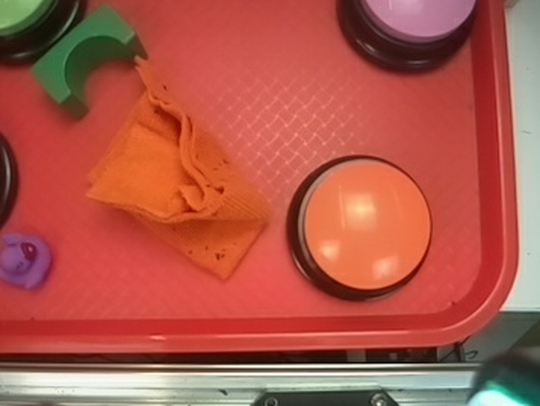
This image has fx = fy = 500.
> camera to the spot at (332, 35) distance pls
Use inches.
approximately 12.2 inches
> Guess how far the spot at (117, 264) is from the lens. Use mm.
approximately 288 millimeters
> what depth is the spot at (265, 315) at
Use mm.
approximately 287 millimeters
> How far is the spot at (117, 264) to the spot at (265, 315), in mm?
approximately 91 millimeters
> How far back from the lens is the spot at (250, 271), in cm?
approximately 29.0 centimeters
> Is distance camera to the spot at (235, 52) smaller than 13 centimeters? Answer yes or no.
no
